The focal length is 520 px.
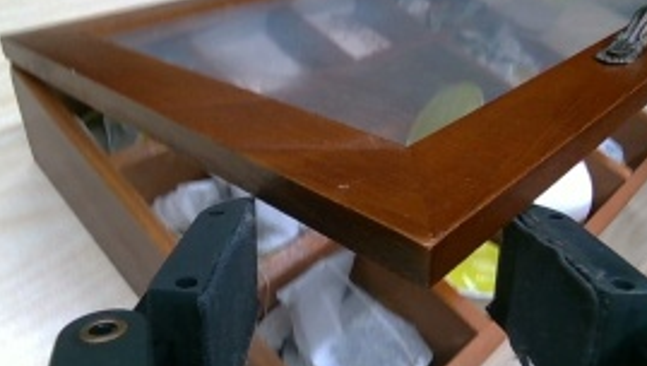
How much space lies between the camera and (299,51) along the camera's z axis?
0.199 m

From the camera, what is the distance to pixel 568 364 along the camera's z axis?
0.075 m

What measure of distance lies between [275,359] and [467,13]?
17.3 centimetres

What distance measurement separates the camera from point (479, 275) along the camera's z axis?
18.8 centimetres

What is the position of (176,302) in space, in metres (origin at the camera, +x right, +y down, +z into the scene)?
(-0.020, 0.016, 0.070)

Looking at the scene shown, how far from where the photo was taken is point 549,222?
8.9 cm

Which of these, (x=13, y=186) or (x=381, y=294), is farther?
(x=13, y=186)

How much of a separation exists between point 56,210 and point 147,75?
0.097m

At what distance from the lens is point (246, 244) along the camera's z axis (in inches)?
3.56

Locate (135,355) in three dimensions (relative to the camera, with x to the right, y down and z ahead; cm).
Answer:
(-2.2, 2.1, 6.2)

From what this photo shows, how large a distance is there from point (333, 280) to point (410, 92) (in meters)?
0.067

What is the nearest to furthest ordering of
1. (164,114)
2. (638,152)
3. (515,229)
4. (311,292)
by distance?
(515,229) < (164,114) < (311,292) < (638,152)

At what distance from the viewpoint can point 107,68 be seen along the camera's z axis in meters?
0.170

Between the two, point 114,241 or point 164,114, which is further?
point 114,241

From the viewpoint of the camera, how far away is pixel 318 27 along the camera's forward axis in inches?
8.93

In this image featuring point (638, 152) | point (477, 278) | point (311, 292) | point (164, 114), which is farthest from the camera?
point (638, 152)

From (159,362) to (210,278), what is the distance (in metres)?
0.013

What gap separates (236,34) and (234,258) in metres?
0.156

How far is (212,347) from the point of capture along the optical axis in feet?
0.239

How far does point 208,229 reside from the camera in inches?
3.44

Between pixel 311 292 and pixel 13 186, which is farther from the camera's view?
pixel 13 186

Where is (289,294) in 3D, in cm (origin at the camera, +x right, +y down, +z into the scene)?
(-1.0, 3.5, 16.1)

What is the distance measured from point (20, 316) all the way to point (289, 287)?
0.102 m
